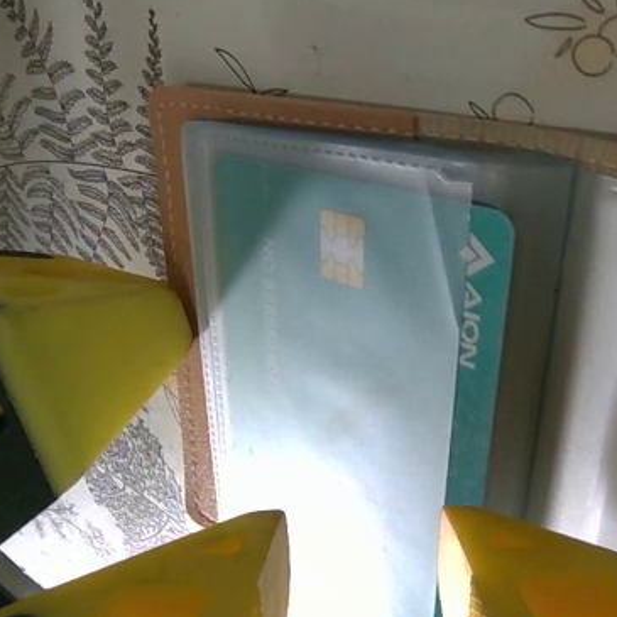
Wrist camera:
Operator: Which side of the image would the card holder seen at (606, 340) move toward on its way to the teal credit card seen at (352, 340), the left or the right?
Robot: left
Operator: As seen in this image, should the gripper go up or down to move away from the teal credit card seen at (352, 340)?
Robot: down
